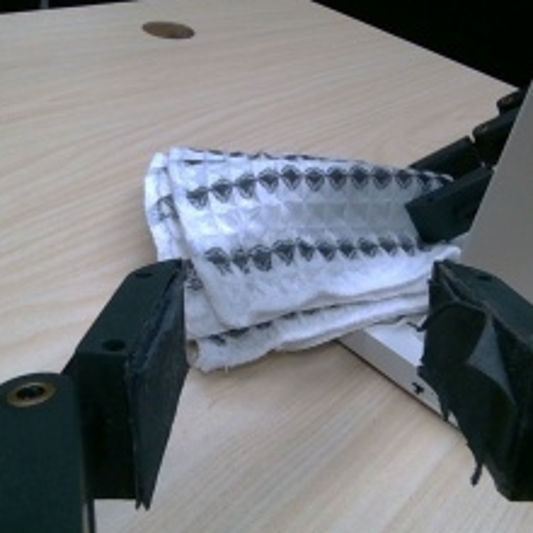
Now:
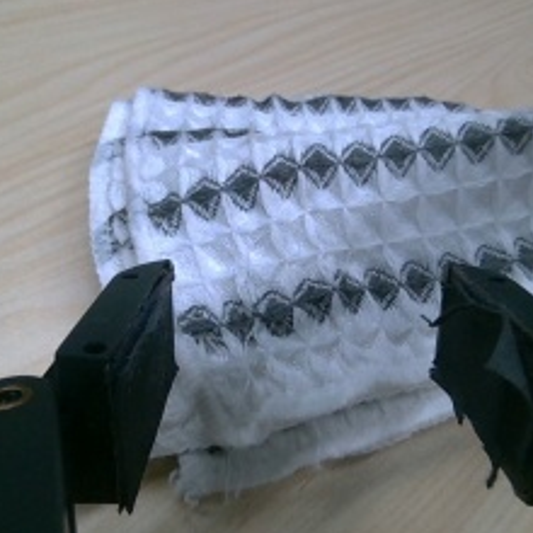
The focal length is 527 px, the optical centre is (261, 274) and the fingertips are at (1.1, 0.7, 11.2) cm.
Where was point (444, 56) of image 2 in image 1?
[341, 131]
